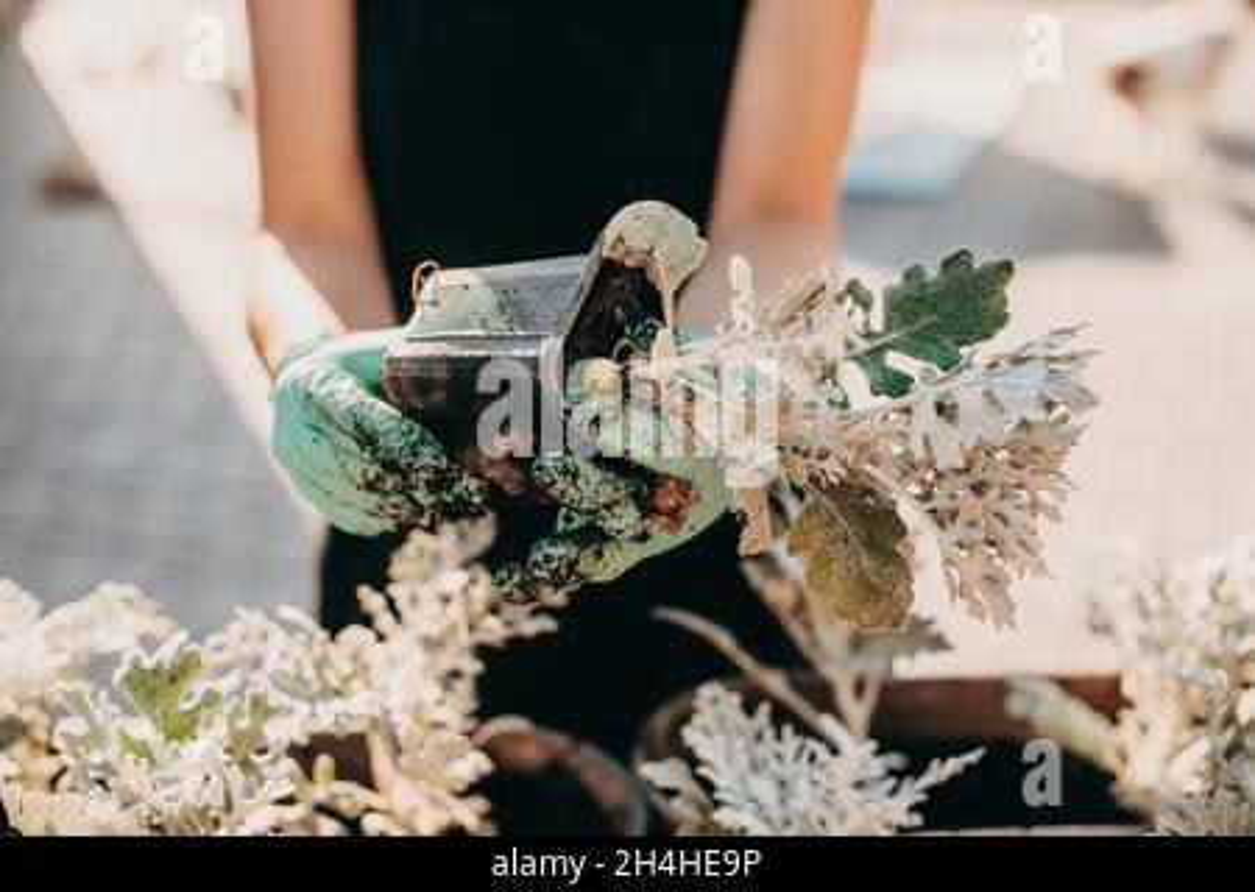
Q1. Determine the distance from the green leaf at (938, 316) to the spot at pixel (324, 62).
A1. Close to 0.58 m.

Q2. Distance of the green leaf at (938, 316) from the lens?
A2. It's roughly 1.18 m from the lens.

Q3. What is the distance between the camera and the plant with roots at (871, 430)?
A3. Somewhere near 1.16 m.

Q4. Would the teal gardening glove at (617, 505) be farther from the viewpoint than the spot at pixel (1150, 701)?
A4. nope

